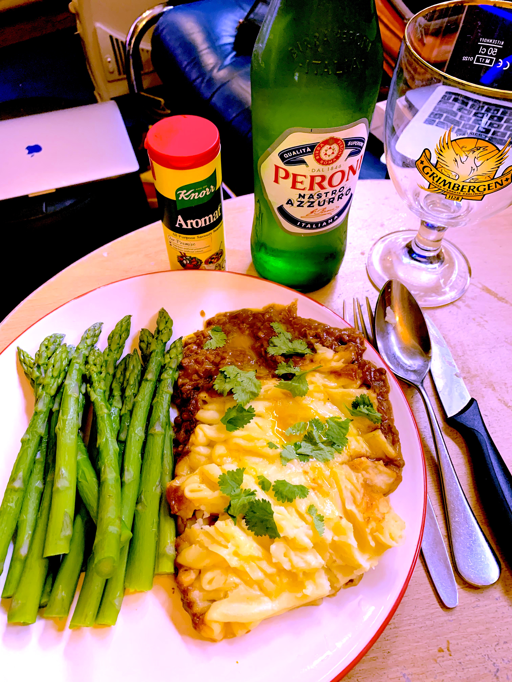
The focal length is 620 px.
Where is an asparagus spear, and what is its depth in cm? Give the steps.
Location: (134, 453)
Edge pixels: (107, 622), (162, 308)
Size in the image = √((162 - 107)² + (622 - 308)²) = 319 px
Real size ≈ 17.0 cm
Distance = focal length · real size / size in the image = 620 · 17.0 / 319 = 33.0 cm
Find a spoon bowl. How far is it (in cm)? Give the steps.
Location: (402, 333)
Edge pixels: (388, 281), (416, 385)
Size in the image = √((416 - 388)² + (385 - 281)²) = 108 px
Real size ≈ 6.6 cm
Distance = focal length · real size / size in the image = 620 · 6.6 / 108 = 37.9 cm
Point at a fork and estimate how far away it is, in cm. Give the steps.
Location: (433, 528)
Edge pixels: (356, 299), (452, 607)
Size in the image = √((452 - 356)² + (607 - 299)²) = 323 px
Real size ≈ 16.1 cm
Distance = focal length · real size / size in the image = 620 · 16.1 / 323 = 30.9 cm
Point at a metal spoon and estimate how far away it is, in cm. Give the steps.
Location: (412, 370)
Edge pixels: (387, 282), (482, 585)
Size in the image = √((482 - 387)² + (585 - 282)²) = 318 px
Real size ≈ 18.9 cm
Distance = focal length · real size / size in the image = 620 · 18.9 / 318 = 36.8 cm
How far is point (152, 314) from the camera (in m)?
0.39
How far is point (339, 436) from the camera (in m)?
0.31
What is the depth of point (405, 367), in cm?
37.2
